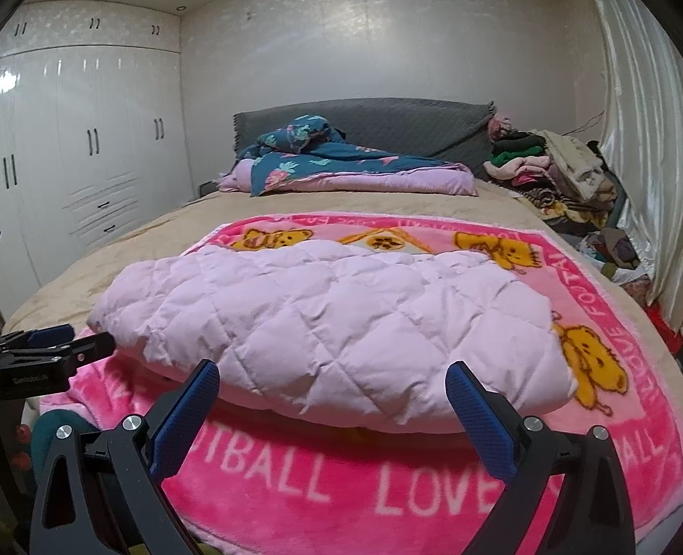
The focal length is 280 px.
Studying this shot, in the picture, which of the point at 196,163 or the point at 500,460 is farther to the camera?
the point at 196,163

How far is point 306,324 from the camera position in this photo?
25.2 centimetres

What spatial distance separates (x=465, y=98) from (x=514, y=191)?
0.980 meters

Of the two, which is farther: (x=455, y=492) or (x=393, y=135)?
(x=393, y=135)

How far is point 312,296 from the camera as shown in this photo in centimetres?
28.2

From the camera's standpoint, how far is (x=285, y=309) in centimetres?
26.5

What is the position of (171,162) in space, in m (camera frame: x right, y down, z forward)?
(-1.716, -1.191, 2.299)

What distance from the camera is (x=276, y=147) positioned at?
1605 millimetres

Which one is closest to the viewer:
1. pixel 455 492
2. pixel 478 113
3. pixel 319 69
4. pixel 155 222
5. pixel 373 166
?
pixel 455 492

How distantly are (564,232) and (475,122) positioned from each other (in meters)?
1.042

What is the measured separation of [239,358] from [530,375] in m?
0.248

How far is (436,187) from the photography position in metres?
1.298

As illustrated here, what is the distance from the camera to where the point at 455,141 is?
1818 mm

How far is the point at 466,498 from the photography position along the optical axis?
172 mm

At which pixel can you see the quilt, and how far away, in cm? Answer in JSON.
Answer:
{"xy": [335, 169], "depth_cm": 142.6}

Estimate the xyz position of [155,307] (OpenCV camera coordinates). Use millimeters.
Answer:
(-225, 35, 286)

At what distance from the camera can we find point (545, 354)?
0.179 m

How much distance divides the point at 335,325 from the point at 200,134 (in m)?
3.005
